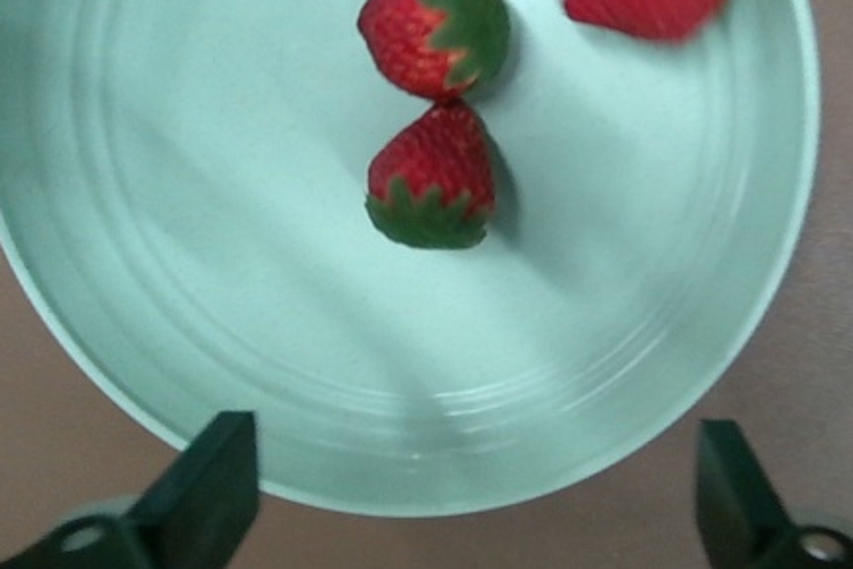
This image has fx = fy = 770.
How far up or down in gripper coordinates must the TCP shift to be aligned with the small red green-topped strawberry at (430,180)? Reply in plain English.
The gripper should go 60 millimetres up.

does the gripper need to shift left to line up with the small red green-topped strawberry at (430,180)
Yep.

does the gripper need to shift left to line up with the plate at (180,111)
Yep.

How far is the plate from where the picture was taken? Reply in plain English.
It's roughly 200 millimetres from the lens.

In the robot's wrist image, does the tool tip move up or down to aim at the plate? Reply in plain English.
Up, toward the plate.

